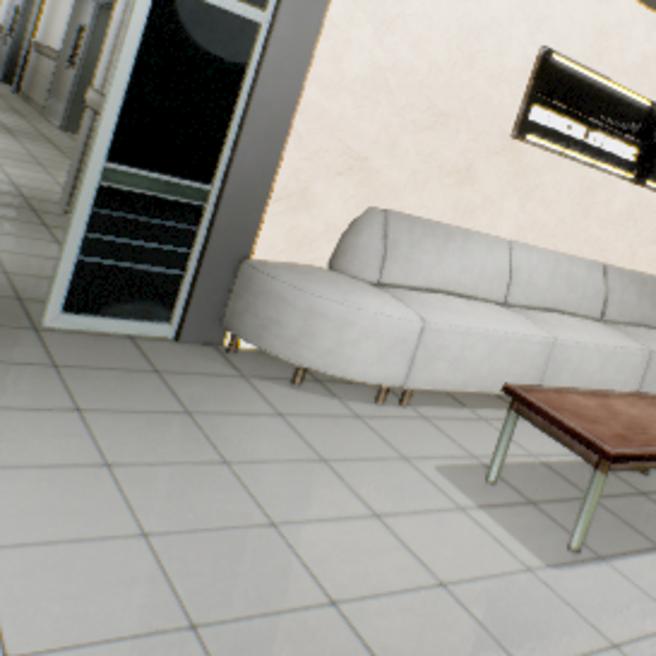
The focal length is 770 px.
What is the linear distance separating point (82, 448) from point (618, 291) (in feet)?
15.5

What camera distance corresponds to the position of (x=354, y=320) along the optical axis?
4.61m

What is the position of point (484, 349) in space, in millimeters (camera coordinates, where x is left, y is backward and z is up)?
(-1047, -5034, -138)

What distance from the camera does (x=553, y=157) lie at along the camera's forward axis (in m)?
5.92

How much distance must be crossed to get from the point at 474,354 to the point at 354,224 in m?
1.18

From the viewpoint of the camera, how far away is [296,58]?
15.2ft

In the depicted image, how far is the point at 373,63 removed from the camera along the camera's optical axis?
4903mm

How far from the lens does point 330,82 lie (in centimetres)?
483

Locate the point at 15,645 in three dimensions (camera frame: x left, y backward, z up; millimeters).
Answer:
(788, -2410, -820)

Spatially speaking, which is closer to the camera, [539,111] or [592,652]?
[592,652]

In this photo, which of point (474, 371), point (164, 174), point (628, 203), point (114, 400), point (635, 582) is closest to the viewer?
point (635, 582)

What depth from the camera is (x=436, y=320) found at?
15.7 feet

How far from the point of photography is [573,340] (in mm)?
5473

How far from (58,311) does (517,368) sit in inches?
112

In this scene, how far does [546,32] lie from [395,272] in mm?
2210

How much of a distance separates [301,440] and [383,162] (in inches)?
82.0

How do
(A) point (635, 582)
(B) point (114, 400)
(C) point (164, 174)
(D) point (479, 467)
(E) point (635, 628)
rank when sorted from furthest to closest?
(C) point (164, 174), (D) point (479, 467), (B) point (114, 400), (A) point (635, 582), (E) point (635, 628)

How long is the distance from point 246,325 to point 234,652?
8.31 feet

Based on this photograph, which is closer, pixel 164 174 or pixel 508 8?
pixel 164 174

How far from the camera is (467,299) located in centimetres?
563

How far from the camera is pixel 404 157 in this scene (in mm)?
5281

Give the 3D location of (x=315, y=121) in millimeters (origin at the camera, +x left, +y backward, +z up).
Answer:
(57, -4886, 1322)

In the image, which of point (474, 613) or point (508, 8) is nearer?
point (474, 613)
